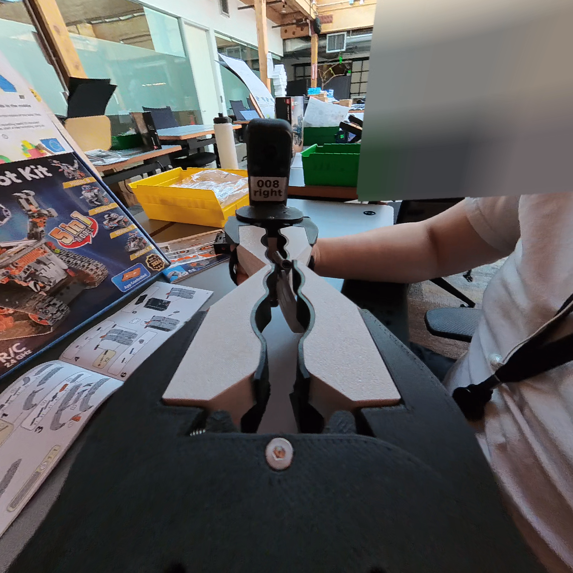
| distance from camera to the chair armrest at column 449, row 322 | 46.9 cm |
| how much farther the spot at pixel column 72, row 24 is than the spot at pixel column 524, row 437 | 316.9 cm |
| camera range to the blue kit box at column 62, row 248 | 33.4 cm |
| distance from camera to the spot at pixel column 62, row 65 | 222.3 cm |
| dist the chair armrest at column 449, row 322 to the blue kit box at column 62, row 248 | 65.5 cm |
